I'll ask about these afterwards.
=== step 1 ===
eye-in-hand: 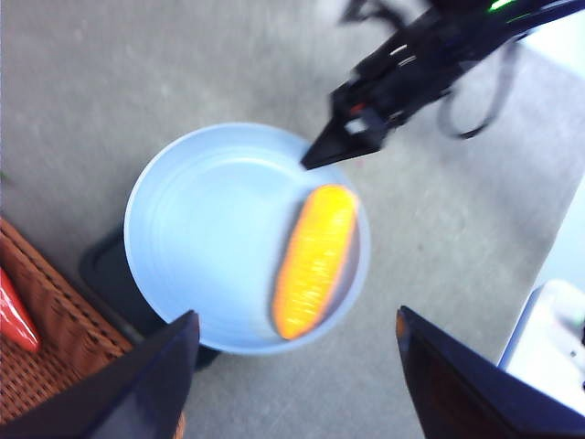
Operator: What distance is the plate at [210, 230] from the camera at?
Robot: ~395 millimeters
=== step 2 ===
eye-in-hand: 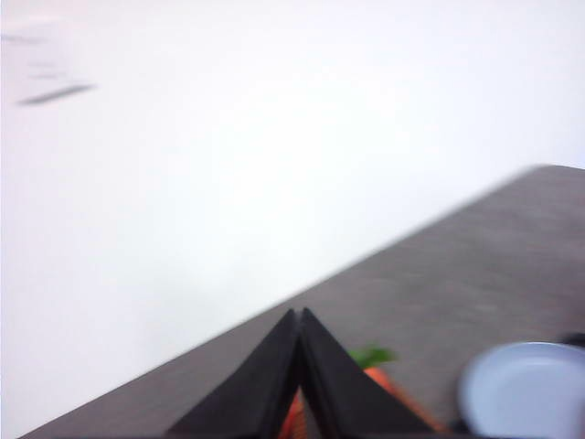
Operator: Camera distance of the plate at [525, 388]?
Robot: ~534 millimeters
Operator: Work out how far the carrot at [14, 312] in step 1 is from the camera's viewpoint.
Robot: ~344 millimeters
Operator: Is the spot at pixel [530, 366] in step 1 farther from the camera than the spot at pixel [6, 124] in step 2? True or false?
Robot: false
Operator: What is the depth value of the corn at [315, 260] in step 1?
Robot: ~371 millimeters
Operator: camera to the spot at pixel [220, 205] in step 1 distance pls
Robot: ~405 millimeters
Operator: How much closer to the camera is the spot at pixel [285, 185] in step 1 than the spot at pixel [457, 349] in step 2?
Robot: 198 millimeters
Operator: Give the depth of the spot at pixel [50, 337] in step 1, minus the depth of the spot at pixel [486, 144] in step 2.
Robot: -637 millimeters
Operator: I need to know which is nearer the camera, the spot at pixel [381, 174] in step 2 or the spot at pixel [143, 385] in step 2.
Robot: the spot at pixel [143, 385] in step 2
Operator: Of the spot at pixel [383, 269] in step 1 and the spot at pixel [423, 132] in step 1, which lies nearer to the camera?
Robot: the spot at pixel [383, 269] in step 1
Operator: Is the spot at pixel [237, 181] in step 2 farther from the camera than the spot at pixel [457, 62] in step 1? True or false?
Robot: true
